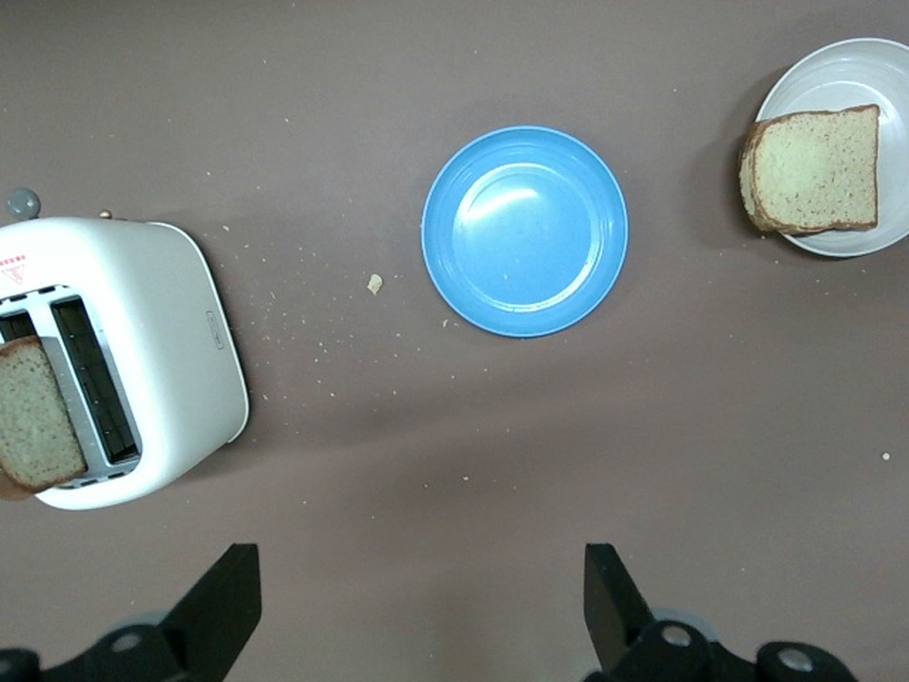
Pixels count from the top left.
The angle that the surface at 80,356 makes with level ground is 45°.
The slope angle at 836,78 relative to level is 11°.
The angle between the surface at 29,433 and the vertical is 0°.
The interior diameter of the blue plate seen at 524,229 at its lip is 182 mm.
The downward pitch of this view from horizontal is 82°.
